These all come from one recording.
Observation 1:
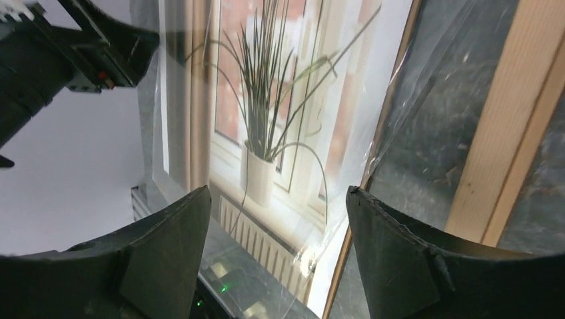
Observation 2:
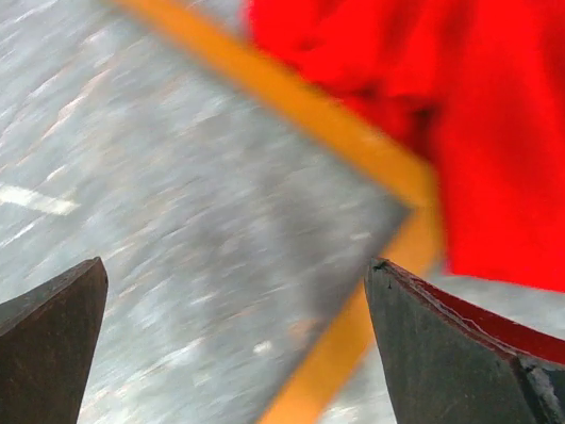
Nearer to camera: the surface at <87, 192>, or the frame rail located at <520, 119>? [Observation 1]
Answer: the frame rail located at <520, 119>
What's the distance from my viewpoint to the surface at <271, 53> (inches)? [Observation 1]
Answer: 8.2 in
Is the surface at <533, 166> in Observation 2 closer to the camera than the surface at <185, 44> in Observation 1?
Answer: yep
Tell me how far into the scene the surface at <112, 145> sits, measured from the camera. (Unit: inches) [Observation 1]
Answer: 21.3 in
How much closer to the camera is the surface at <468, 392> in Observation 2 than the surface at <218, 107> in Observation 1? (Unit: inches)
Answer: 7.4 in
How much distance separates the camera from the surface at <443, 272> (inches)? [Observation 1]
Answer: 2.4 in
